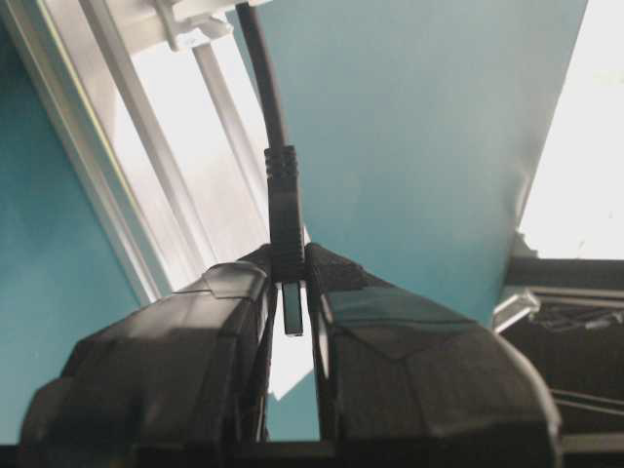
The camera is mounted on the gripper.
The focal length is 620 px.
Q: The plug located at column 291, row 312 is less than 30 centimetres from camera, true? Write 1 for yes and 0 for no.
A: 1
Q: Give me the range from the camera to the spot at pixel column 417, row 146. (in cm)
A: The spot at pixel column 417, row 146 sits about 32.0 centimetres away.
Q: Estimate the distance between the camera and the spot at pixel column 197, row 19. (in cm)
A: That's 18.4 centimetres.
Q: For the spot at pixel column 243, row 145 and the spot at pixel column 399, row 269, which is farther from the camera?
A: I'd go with the spot at pixel column 399, row 269.
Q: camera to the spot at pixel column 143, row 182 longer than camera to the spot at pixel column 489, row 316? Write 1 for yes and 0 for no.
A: 0
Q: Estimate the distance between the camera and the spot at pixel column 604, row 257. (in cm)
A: The camera is 34.6 centimetres from the spot at pixel column 604, row 257.
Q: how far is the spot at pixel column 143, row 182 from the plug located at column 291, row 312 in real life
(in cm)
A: About 6.4 centimetres.
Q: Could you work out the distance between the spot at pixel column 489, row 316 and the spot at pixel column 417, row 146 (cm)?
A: It comes to 11.8 centimetres.
